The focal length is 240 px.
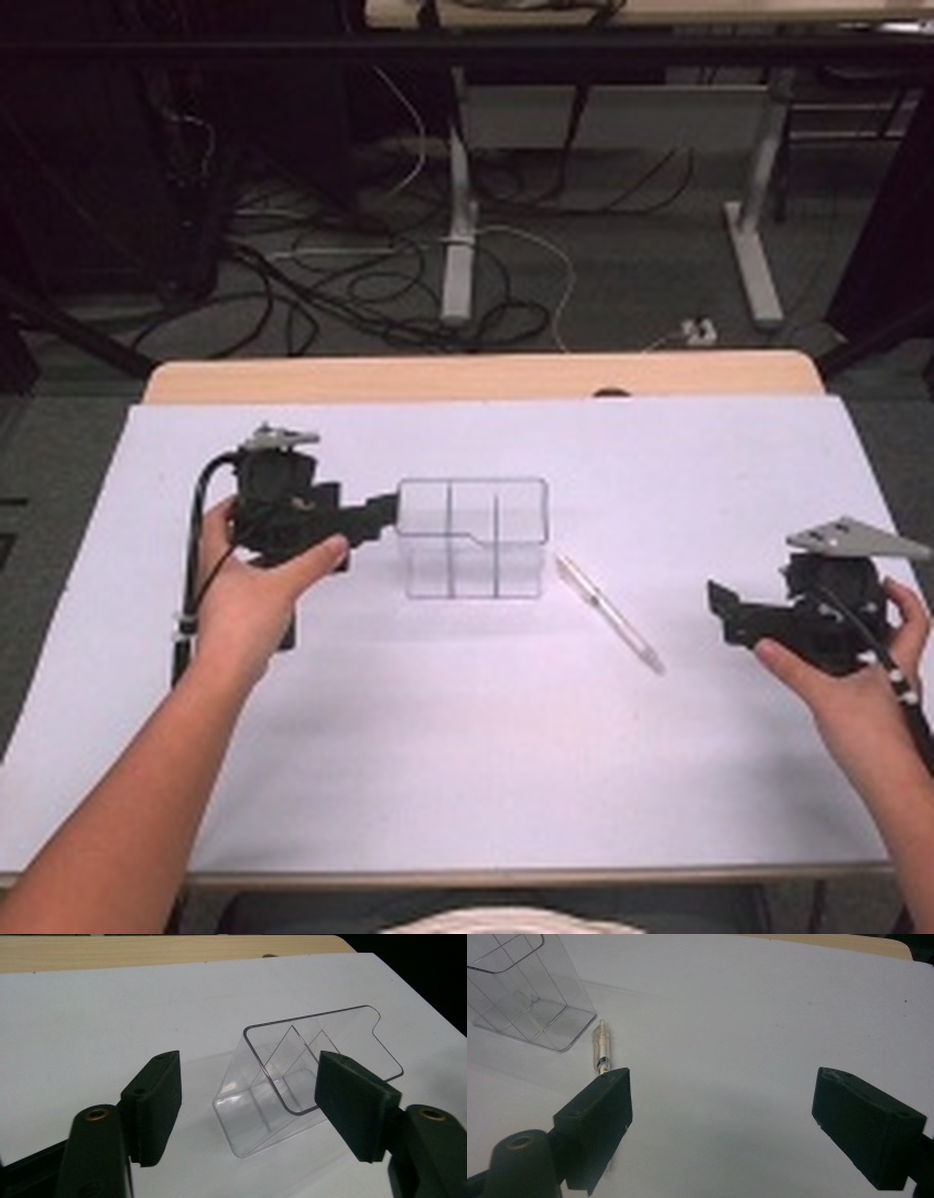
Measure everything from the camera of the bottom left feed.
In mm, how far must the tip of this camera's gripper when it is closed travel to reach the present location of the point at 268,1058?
80

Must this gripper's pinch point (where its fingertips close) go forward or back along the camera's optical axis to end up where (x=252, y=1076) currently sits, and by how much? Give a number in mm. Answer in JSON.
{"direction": "forward", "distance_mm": 35}

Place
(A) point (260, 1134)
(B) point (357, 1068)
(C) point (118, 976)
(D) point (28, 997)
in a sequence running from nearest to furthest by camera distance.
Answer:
1. (B) point (357, 1068)
2. (A) point (260, 1134)
3. (D) point (28, 997)
4. (C) point (118, 976)

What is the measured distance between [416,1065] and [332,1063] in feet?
1.089

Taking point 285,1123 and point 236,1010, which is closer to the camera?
point 285,1123

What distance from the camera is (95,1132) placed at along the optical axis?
0.062 metres

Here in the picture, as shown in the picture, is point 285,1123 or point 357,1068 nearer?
point 357,1068

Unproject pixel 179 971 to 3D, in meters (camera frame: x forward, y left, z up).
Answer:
(0.316, 0.071, 0.125)

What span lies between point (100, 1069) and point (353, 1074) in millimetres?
209

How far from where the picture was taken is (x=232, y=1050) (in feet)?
0.878

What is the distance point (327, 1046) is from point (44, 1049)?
248mm

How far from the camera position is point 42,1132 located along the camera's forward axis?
0.583 ft

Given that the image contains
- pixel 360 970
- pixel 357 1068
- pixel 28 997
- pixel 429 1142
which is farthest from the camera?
pixel 360 970

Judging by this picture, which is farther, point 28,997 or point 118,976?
point 118,976

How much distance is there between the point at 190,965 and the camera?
329mm

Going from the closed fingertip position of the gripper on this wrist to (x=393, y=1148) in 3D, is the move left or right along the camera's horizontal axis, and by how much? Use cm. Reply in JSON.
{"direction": "right", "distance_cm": 4.0}

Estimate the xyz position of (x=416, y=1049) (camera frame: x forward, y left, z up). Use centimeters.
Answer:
(36.4, -28.1, 2.7)

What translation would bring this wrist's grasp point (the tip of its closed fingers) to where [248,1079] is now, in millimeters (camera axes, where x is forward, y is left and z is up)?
(41, 0, -7)

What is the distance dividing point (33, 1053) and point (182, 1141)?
0.499 ft

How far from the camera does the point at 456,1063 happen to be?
373mm

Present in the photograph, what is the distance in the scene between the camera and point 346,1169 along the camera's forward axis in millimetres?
225

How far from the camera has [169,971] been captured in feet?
1.021

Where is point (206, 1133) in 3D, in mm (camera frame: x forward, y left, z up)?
(209, 24, -59)

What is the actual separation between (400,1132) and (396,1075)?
0.471 ft

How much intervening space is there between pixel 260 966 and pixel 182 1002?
0.505 ft

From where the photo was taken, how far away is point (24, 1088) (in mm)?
191

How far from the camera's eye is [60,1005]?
9.51 inches
